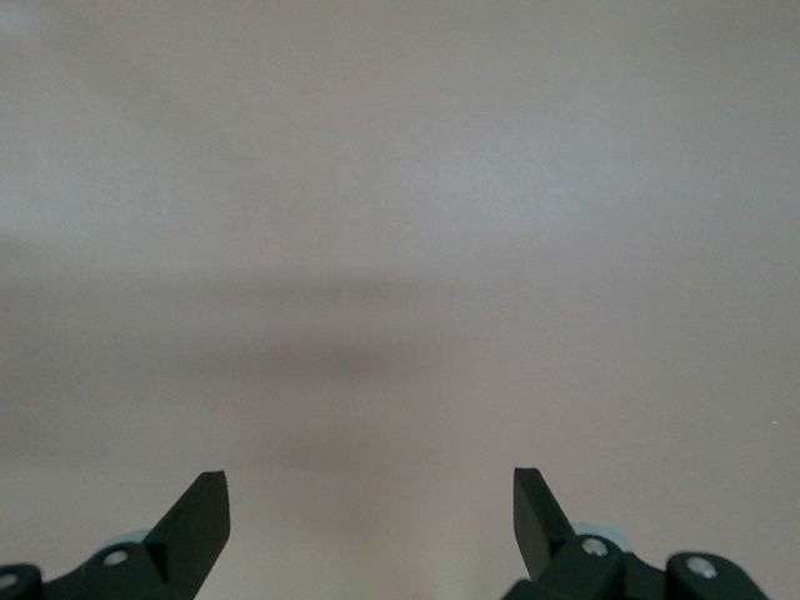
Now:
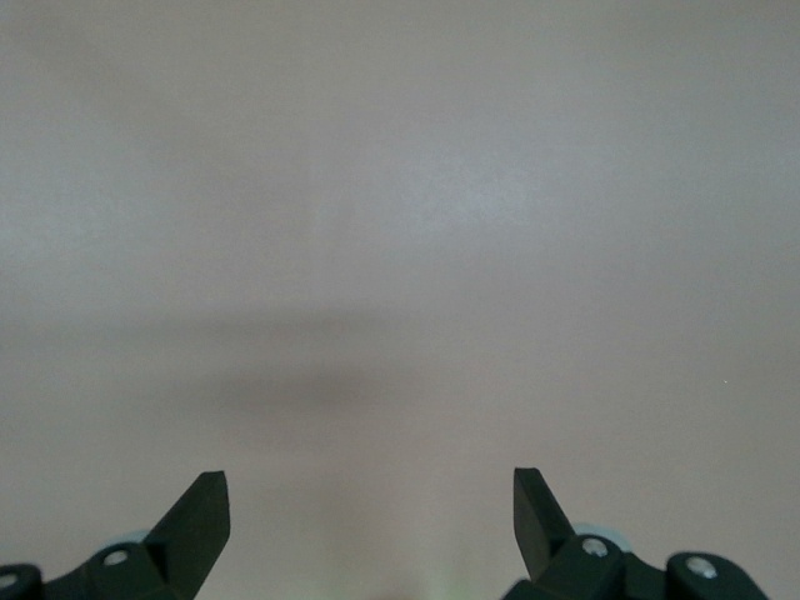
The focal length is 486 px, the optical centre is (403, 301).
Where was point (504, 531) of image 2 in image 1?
hidden
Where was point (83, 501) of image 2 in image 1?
[112, 504]
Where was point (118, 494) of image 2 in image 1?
[144, 499]
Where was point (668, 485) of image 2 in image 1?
[708, 531]
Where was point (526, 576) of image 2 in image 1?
on the gripper
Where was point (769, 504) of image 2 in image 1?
out of view
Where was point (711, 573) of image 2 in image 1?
on the gripper
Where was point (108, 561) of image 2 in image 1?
on the gripper
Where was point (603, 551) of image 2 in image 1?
on the gripper
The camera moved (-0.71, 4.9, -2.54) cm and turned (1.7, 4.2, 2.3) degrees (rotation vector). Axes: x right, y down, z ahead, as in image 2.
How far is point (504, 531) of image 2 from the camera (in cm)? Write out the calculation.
Same point in image 1: hidden, so can't triangulate
Estimated depth: about 70.0 cm
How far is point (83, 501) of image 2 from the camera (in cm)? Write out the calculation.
Same point in image 1: (112, 504)
Lens distortion: small
Without the rotation = (112, 504) rotated by (-1.7, -4.2, -2.3) degrees = (66, 545)
Disparity in y = 545 - 501 = 44 px
Pixels from centre = 545 - 301 = 244 px
Depth = (focal length * move down - pixels from centre * move ahead) / disparity = (486 * 4.9 - 244 * (-2.54)) / 44 = (2381.4 - (-619.76)) / 44 = 3001.16 / 44 = 68.2 cm
